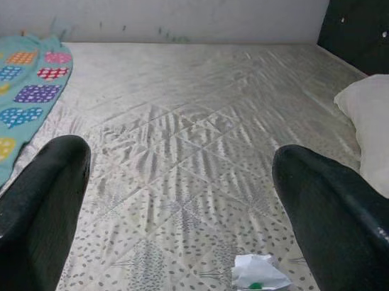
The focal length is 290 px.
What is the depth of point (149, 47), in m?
1.371
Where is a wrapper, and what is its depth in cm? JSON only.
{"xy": [258, 274], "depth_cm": 42.0}
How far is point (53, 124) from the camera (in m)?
0.805
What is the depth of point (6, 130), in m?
0.766
